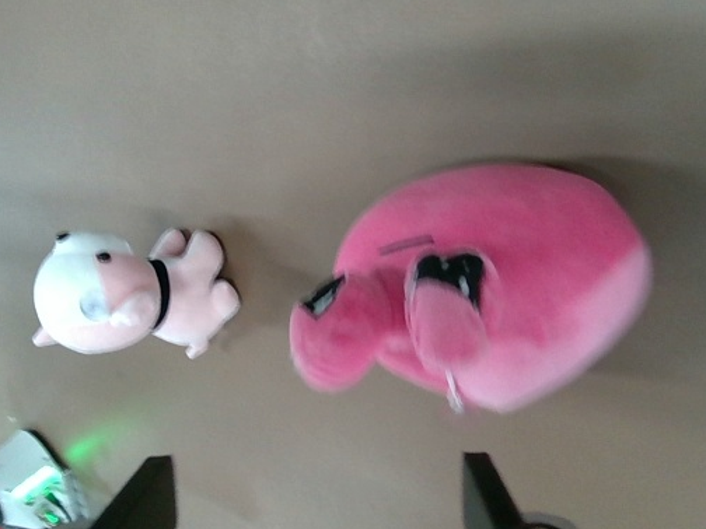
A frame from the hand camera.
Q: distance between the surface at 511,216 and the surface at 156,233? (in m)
0.469 metres

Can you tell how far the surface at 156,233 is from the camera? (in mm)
624 millimetres

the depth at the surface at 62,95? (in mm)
629 millimetres

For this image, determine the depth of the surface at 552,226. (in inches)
10.6 inches

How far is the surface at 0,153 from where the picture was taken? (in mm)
760 millimetres

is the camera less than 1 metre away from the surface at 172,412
yes

